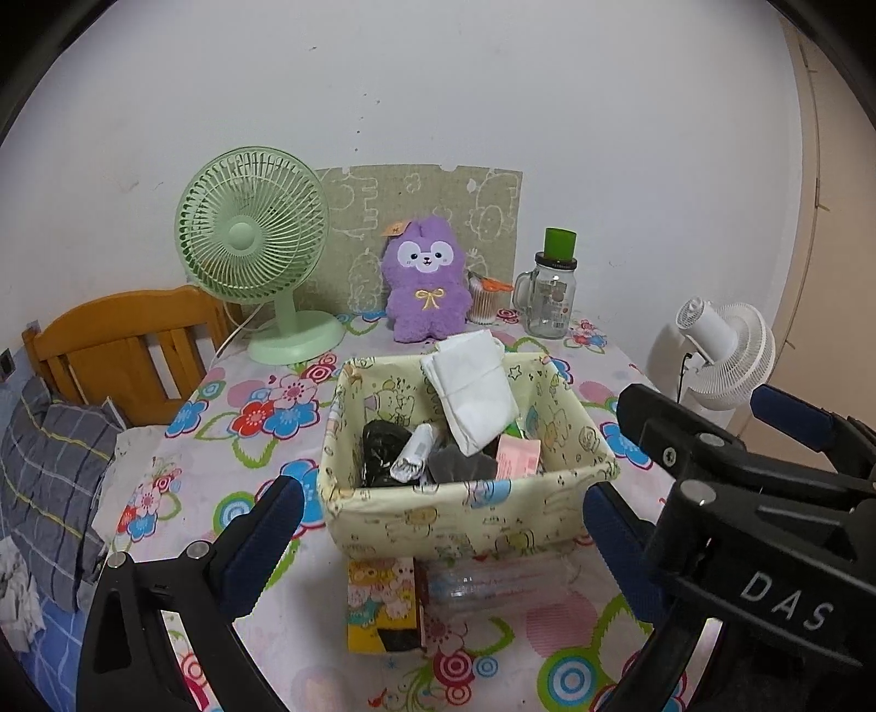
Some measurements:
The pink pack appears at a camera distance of 0.290 meters.
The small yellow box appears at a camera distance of 0.185 meters.
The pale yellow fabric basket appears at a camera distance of 0.202 meters.
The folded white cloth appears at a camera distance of 0.269 meters.
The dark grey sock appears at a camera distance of 0.261 meters.
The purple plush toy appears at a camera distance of 0.507 meters.
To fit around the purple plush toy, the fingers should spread 0.138 meters.
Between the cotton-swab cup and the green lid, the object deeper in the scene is the cotton-swab cup.
